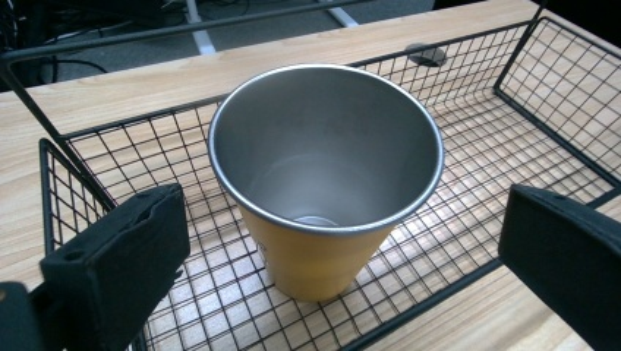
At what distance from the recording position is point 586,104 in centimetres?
32.6

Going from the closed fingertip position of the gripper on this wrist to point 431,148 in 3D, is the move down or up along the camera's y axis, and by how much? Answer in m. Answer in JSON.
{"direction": "up", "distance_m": 0.018}

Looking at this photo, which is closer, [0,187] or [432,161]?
[432,161]

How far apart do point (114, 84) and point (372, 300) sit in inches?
11.68

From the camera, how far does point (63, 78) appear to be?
1256 millimetres

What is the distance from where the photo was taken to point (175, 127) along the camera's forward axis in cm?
27.1

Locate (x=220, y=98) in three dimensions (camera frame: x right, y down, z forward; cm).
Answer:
(-5.3, -4.6, 18.7)

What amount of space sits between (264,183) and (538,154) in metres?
0.249

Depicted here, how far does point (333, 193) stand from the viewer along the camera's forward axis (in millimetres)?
198

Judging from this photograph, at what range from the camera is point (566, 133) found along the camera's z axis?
11.26 inches

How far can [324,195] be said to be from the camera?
0.202 meters

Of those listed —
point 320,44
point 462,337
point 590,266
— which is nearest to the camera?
point 590,266

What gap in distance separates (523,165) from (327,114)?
0.203 metres

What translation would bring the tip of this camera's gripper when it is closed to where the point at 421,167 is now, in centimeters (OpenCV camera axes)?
(3.4, -1.1, 1.1)

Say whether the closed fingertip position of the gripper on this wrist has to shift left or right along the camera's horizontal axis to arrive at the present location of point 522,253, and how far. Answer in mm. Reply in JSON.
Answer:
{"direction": "right", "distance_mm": 42}

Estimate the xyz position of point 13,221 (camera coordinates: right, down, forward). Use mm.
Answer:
(-196, 30, 209)

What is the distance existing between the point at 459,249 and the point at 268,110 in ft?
0.526

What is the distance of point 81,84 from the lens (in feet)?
0.973

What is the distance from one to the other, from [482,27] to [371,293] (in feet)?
1.290

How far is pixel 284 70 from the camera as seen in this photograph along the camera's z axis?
0.457 ft

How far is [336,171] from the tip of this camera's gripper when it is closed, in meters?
0.071

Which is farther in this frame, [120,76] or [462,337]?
[120,76]

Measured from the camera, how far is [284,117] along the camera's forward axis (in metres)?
0.156

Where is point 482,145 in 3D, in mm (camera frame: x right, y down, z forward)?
(152, -27, 280)

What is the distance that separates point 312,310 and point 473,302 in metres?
0.100

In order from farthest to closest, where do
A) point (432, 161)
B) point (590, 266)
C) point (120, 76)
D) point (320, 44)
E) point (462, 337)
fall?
point (320, 44)
point (120, 76)
point (462, 337)
point (432, 161)
point (590, 266)

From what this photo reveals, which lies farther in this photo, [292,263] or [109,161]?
[109,161]
